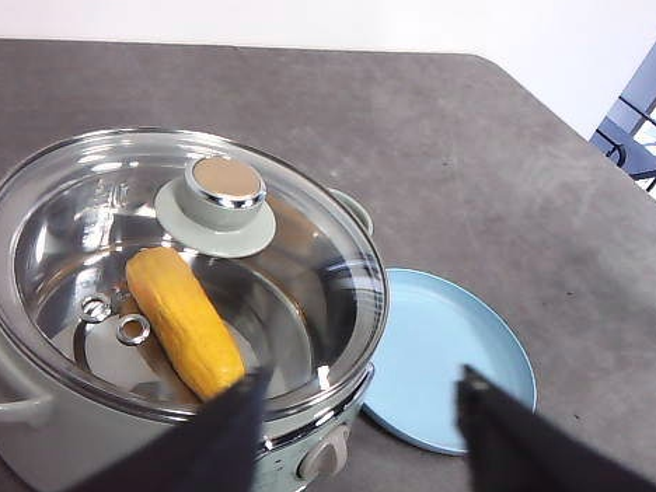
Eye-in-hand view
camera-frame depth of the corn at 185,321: 42.1 centimetres
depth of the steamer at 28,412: 31.1 centimetres
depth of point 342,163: 77.7 centimetres
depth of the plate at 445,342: 58.7 centimetres
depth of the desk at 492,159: 91.4 centimetres
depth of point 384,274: 43.0 centimetres
